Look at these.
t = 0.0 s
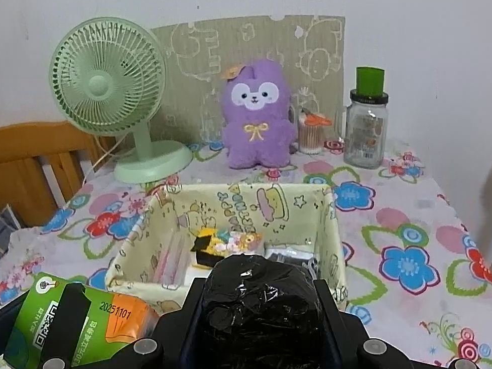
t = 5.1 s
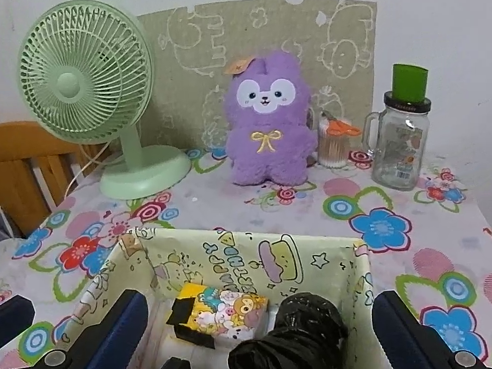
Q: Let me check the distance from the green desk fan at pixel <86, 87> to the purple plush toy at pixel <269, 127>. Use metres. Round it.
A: 0.27 meters
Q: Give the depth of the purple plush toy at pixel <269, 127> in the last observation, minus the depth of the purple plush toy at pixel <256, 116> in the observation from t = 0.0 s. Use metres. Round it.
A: -0.11 meters
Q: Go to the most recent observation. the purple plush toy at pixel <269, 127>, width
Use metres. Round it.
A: 0.14 meters
